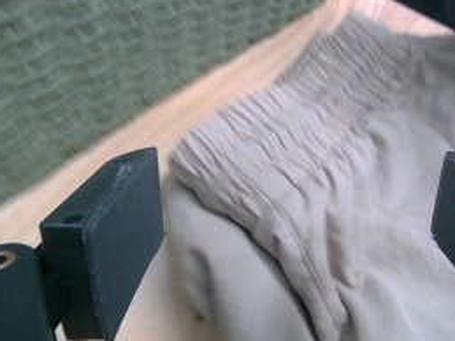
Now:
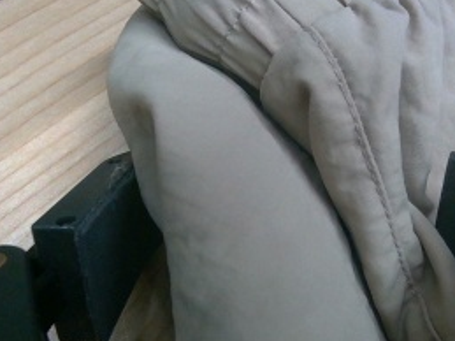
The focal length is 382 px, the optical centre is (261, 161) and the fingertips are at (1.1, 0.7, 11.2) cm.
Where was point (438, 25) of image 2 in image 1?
[349, 179]
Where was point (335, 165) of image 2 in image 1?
[293, 273]
